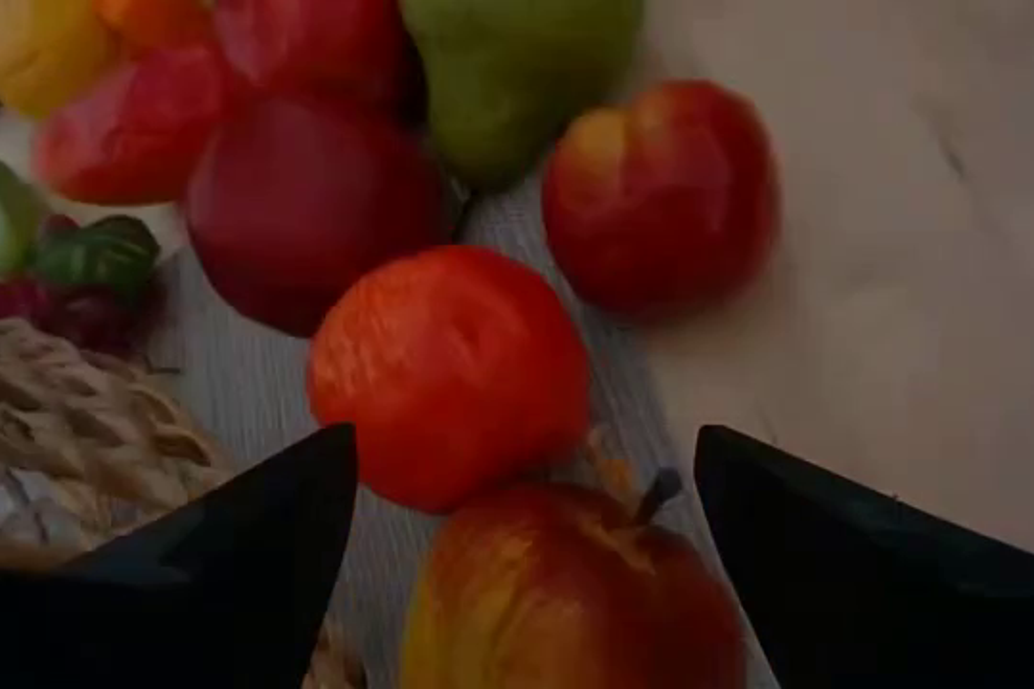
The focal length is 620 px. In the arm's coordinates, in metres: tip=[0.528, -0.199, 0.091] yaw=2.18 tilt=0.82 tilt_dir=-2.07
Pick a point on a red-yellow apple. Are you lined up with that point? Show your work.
Red-yellow apple: pixel (573, 594)
Where the gripper would land if lowered straight down: (645, 508)
Offset right in the image: about -0.002 m
Offset up in the image: about -0.023 m
Image right, in the arm's axes = (cos(yaw), sin(yaw)) = (cos(2.18), sin(2.18)) = (-0.572, 0.820)
Image up, in the arm's axes = (-sin(yaw), cos(yaw)) = (-0.820, -0.572)
Move = offset right * image right + offset up * image up = -0.002 * (-0.572, 0.820) + (-0.023) * (-0.820, -0.572) = (0.020, 0.012) m
Target = tip + move = (0.528, -0.199) + (0.020, 0.012) = (0.548, -0.187) m
Length of the move = sqrt(0.020^2 + 0.012^2) = 0.023 m
Lined up (within 0.02 m)? 0.023 >= 0.02, so no
